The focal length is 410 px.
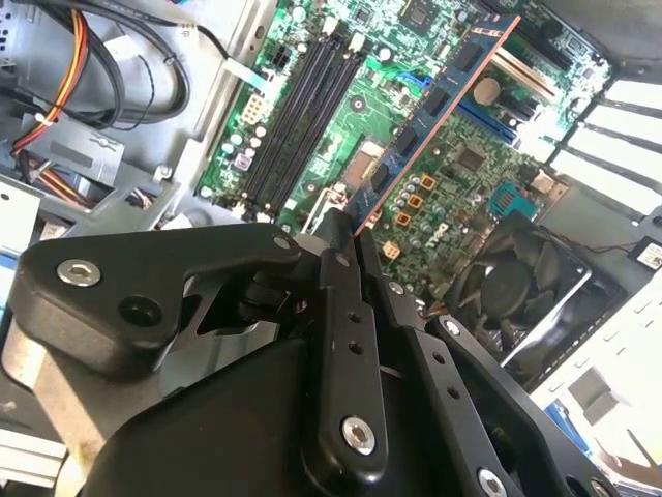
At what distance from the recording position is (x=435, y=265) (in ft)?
1.252

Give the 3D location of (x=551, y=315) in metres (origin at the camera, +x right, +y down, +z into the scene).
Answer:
(0.130, 0.039, 0.237)

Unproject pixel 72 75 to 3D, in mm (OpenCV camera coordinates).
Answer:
(-155, -104, 244)

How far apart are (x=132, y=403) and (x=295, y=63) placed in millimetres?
276

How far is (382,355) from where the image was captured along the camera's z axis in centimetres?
10.0

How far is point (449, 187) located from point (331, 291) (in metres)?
0.276

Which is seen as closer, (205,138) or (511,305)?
(511,305)

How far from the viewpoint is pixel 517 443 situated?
86 millimetres

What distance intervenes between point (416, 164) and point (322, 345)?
0.917ft

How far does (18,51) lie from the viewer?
11.22 inches

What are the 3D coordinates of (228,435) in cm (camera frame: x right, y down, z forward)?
(-1.5, 2.8, 6.1)

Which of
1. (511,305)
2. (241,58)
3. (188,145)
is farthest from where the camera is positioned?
(188,145)

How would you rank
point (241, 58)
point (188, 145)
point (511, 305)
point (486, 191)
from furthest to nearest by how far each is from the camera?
point (486, 191) → point (188, 145) → point (241, 58) → point (511, 305)

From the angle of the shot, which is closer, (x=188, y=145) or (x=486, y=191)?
(x=188, y=145)

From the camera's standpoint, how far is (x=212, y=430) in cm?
6.0

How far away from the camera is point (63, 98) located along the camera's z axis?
248mm

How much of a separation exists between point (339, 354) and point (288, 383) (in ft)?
0.036

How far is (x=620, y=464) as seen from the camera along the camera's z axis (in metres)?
0.347

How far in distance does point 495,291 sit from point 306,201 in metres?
0.163

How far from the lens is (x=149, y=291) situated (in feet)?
0.237

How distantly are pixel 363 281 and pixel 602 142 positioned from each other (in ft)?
0.898

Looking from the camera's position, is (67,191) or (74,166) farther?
(67,191)

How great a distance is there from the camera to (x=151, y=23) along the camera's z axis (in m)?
0.272
